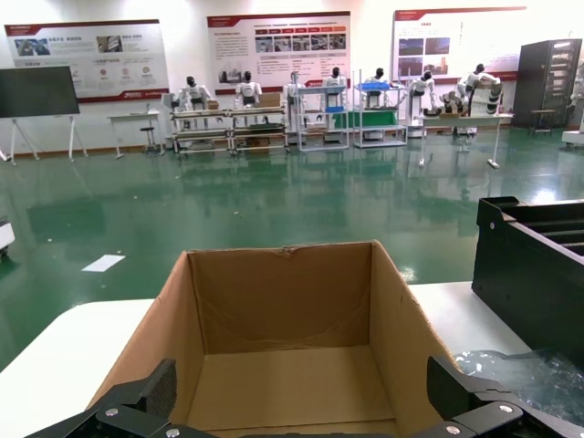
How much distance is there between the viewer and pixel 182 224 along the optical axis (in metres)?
3.327

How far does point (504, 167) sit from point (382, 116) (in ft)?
7.159

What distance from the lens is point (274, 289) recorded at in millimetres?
465

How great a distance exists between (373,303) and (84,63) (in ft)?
24.821

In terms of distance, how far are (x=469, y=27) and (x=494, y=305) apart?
25.043 feet

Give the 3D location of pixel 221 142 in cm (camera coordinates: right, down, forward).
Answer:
(-126.4, -137.9, 663.1)

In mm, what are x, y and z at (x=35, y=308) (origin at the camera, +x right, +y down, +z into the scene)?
(-1563, 562, 2175)

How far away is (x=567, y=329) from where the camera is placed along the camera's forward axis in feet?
1.334

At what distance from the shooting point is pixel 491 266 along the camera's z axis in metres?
0.550

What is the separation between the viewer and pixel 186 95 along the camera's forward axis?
6333mm

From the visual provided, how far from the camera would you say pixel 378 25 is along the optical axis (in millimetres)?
6486

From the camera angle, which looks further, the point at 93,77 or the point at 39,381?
the point at 93,77

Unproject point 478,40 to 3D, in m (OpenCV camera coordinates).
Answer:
(3.543, -3.314, 6.642)

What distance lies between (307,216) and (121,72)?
5.199m

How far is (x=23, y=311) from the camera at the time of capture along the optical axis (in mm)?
2163

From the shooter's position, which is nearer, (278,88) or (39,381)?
(39,381)

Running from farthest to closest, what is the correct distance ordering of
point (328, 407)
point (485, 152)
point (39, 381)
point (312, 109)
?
point (312, 109), point (485, 152), point (39, 381), point (328, 407)

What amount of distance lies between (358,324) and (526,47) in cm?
815.9

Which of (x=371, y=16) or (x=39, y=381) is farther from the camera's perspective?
(x=371, y=16)

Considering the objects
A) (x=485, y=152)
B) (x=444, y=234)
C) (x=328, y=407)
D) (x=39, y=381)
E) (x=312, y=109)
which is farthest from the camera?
(x=312, y=109)

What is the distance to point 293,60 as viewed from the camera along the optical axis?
6581mm

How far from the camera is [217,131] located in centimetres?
632.0

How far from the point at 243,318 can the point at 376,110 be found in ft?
19.782
